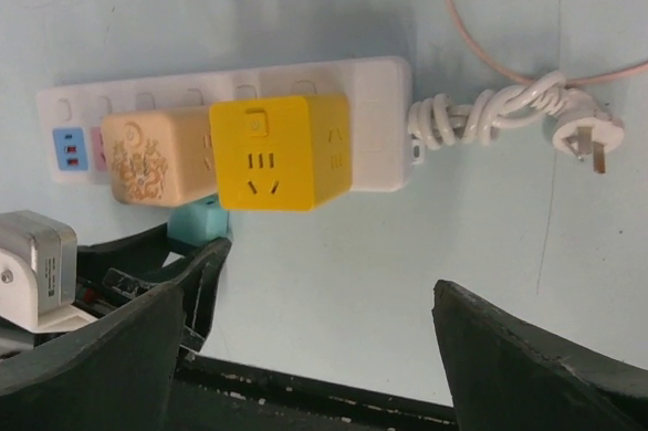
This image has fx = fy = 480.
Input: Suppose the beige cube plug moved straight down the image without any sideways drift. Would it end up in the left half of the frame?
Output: yes
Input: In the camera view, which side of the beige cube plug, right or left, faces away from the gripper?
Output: left
